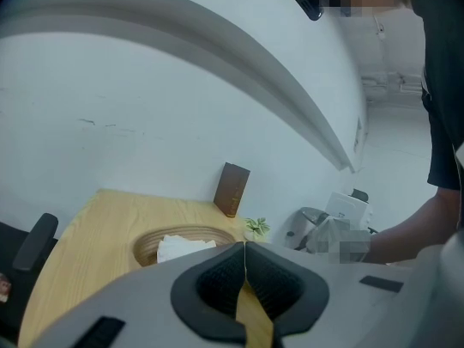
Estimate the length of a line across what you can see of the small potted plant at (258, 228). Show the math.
True size: about 8.0 cm
Edge pixels: (246, 230), (269, 228)
Apparent size = sqrt((269 - 246)^2 + (230 - 228)^2) = 23 px
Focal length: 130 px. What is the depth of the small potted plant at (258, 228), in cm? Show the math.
Distance from the camera = focal length * true size / apparent size = 130 * 8.0 / 23 = 45.2 cm
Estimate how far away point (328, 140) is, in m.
1.220
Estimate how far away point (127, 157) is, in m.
0.395
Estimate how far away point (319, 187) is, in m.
1.473
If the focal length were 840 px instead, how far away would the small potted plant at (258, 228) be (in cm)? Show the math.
Distance from the camera = focal length * true size / apparent size = 840 * 8.0 / 23 = 292.2 cm
